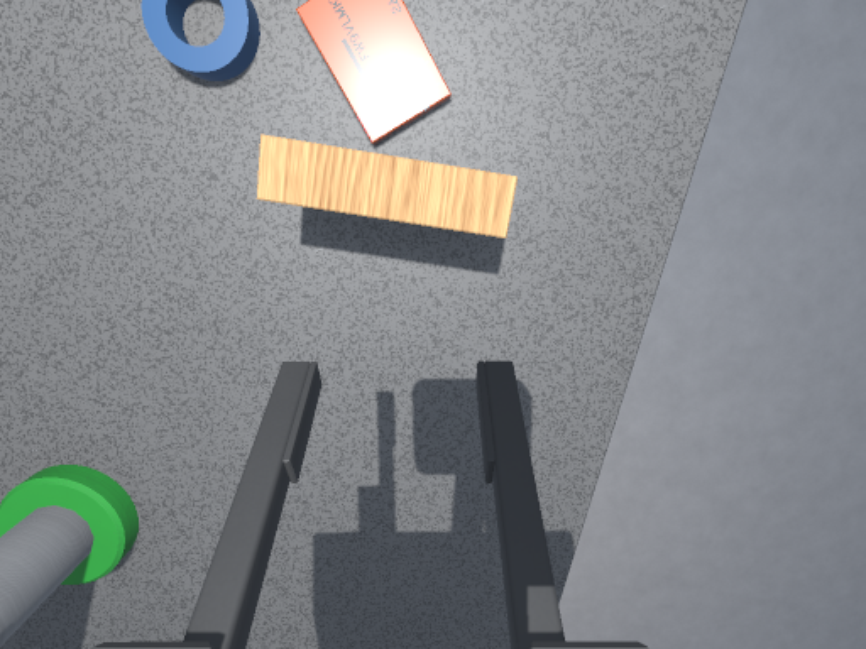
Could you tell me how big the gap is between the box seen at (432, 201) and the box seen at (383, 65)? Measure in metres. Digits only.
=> 0.013
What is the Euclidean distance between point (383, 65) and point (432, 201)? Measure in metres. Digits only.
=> 0.112
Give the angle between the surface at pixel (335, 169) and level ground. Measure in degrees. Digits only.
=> 0
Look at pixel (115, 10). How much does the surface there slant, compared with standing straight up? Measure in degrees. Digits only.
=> 90
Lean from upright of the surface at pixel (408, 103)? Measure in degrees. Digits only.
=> 90
